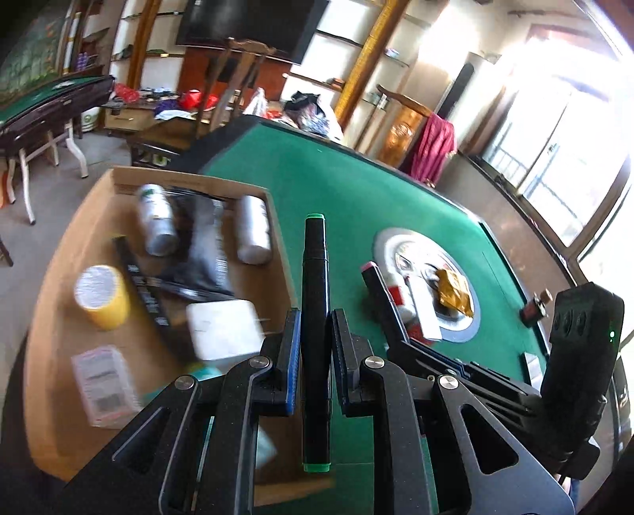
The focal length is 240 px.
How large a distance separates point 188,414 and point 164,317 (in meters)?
0.12

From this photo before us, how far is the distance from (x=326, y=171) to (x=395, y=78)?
1890 mm

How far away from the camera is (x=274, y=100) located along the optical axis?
1.84 m

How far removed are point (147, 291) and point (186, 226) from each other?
6.7 centimetres

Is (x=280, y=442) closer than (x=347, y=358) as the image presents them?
No

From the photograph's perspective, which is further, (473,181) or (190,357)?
(473,181)

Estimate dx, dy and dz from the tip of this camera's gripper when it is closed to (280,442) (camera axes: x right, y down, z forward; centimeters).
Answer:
(-2.4, 9.8, 0.9)

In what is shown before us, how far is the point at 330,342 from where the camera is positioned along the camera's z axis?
11.0cm

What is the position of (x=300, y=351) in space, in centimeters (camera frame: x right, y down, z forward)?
(-0.6, 4.3, 10.8)

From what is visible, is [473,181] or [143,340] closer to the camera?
[143,340]

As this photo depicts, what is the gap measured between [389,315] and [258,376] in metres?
0.12

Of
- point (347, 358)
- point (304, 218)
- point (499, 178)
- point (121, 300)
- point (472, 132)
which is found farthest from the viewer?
point (472, 132)

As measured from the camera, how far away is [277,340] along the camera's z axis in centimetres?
9.8

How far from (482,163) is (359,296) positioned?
6.793ft

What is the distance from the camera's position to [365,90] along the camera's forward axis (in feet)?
5.62

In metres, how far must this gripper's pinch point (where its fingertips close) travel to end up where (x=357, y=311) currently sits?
0.14

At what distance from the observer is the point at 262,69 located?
163.6 centimetres

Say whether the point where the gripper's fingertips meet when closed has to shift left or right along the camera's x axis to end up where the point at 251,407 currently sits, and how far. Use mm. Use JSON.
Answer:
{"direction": "left", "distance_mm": 18}

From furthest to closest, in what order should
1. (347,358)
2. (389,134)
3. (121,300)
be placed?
1. (389,134)
2. (121,300)
3. (347,358)

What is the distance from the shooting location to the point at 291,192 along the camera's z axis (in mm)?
385

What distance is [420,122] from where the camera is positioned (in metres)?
1.09

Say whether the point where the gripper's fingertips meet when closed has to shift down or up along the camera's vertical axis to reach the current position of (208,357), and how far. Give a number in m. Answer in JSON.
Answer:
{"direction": "down", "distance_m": 0.031}

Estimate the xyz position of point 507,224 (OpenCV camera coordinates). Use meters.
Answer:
(1.295, -0.226, 1.249)

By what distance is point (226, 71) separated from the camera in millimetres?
1623

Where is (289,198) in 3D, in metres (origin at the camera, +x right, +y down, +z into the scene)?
(-0.039, -0.092, 0.369)

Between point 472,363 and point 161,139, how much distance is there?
1.28 m

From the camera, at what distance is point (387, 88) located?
1686 mm
